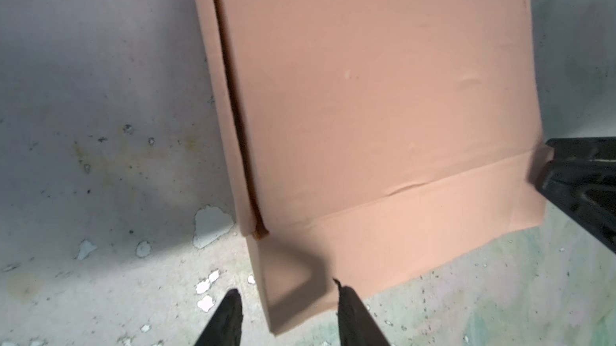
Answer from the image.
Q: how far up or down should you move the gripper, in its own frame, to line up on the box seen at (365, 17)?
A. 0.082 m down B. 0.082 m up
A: B. 0.082 m up
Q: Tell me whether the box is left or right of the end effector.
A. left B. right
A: B. right
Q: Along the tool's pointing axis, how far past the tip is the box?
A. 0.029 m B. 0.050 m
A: B. 0.050 m
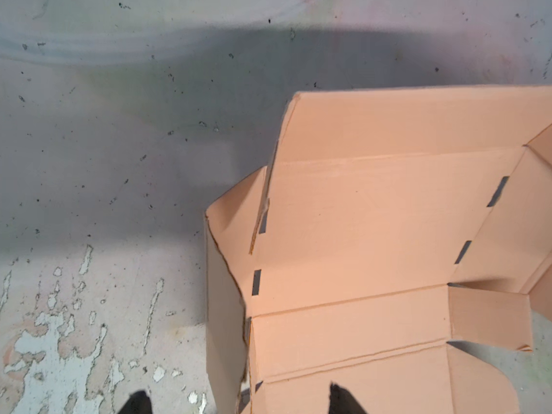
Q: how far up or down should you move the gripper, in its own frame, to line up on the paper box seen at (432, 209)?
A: 0.003 m up
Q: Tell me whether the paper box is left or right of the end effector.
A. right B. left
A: A. right
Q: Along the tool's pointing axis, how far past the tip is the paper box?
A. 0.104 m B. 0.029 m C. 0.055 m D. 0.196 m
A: A. 0.104 m
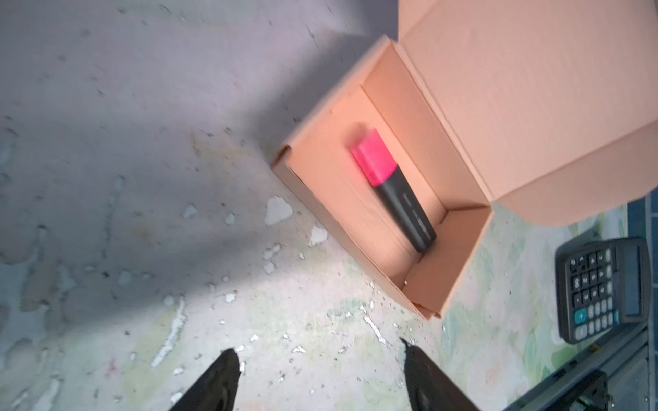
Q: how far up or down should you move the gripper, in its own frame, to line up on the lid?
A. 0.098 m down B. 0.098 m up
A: B. 0.098 m up
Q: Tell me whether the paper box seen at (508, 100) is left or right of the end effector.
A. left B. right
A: B. right
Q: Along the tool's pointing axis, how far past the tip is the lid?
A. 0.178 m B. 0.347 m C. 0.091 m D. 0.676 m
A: C. 0.091 m
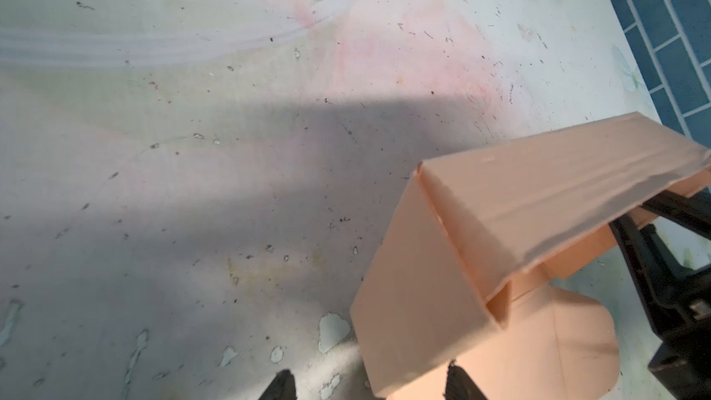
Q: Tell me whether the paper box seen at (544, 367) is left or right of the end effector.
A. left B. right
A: B. right
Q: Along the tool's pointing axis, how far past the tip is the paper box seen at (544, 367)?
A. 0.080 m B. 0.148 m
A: A. 0.080 m
